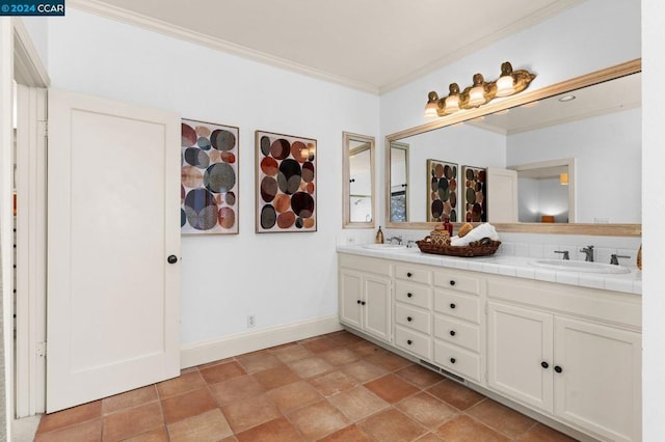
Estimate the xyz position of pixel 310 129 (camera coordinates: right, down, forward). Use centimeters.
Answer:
(-22, -92, 334)

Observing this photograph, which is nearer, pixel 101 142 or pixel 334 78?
pixel 101 142

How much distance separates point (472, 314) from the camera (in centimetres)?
223

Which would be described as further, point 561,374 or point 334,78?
point 334,78

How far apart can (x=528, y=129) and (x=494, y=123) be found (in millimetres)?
281

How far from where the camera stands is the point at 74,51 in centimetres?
228

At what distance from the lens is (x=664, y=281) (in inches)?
27.4

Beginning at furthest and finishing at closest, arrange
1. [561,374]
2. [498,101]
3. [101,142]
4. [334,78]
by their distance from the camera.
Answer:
[334,78]
[498,101]
[101,142]
[561,374]

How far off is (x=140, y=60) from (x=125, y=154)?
77 centimetres

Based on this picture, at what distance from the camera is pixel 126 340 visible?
2.31 meters

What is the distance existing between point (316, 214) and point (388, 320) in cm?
122

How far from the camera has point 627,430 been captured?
156 centimetres

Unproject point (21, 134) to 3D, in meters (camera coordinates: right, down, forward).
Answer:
(-1.90, -0.53, 2.03)

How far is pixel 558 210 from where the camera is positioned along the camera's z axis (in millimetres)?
2342

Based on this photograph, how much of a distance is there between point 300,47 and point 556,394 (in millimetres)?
3079

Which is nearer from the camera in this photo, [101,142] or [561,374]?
[561,374]

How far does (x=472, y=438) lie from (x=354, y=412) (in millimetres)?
673

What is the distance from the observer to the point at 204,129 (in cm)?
273

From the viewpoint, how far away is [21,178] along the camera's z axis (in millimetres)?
2010

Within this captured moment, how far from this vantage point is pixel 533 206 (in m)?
2.47

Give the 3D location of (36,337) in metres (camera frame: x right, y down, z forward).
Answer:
(-1.83, 0.72, 2.06)

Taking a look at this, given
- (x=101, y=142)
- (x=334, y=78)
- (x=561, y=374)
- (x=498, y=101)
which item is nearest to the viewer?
(x=561, y=374)

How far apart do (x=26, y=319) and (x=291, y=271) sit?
1.90 metres
